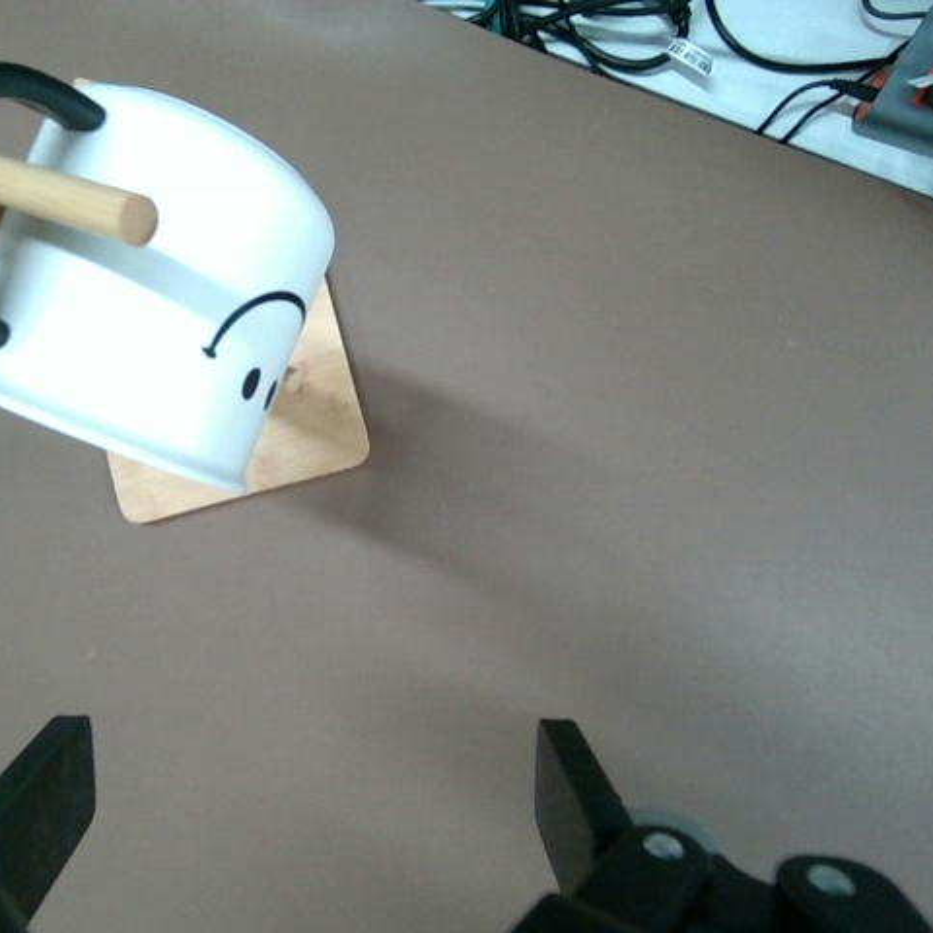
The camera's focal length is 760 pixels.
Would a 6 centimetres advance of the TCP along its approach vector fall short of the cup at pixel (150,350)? No
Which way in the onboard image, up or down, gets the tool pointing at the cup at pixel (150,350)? up
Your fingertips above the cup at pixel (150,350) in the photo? No
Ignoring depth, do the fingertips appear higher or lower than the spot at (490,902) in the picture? Higher
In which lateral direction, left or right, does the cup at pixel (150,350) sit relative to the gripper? left
